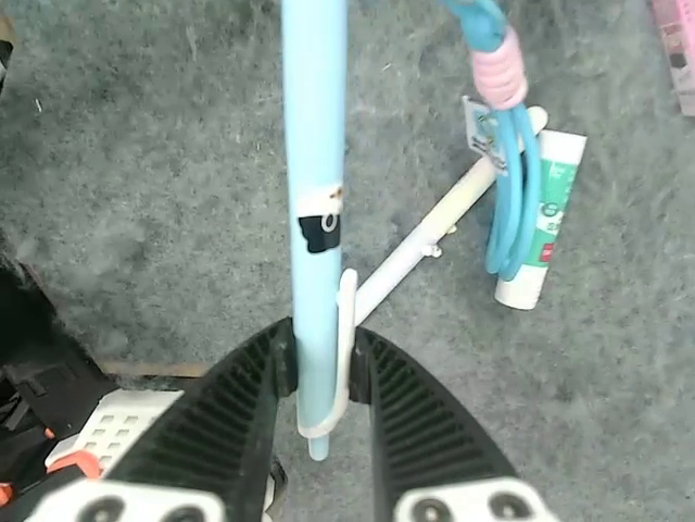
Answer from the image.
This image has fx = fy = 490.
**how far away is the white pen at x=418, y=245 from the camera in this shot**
Around 9.1 inches.

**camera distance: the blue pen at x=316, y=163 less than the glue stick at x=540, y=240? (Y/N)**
Y.

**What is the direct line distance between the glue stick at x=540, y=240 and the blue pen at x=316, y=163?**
Looks like 6.1 inches.

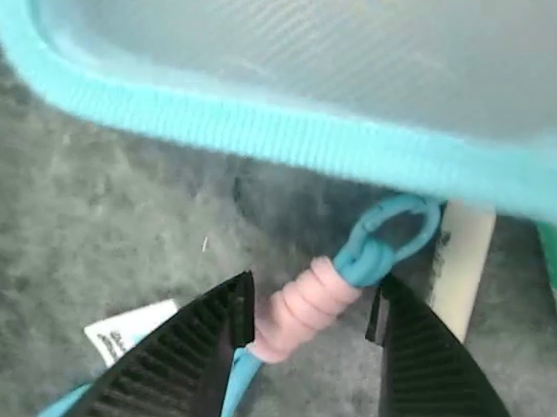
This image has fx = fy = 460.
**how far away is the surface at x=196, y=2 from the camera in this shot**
Around 4.6 inches.

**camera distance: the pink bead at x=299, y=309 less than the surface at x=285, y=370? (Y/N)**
Y.

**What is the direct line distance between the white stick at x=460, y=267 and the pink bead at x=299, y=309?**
Looks like 1.8 inches.

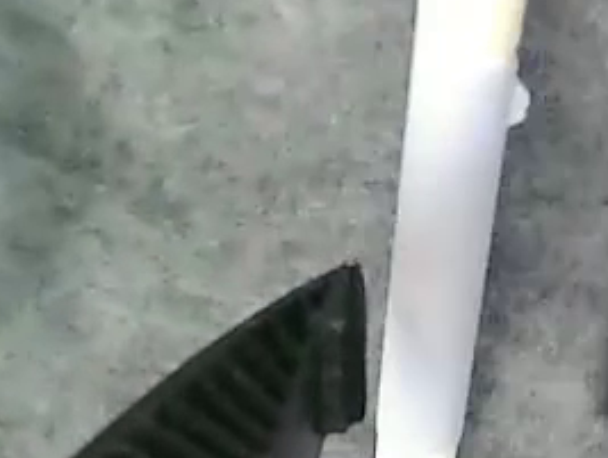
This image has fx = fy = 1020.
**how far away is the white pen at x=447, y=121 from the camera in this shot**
Around 4.8 inches.

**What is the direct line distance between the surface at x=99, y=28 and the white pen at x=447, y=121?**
Looks like 1.9 inches.

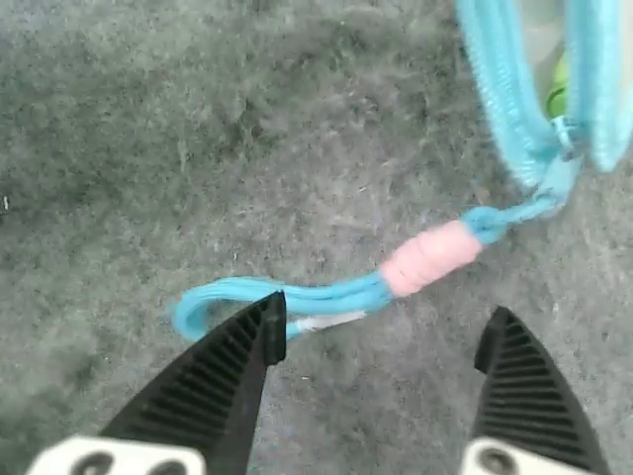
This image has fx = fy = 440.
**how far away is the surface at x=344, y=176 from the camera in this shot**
Around 8.2 inches.

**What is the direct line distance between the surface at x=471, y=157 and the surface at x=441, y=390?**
Looks like 4.5 inches.

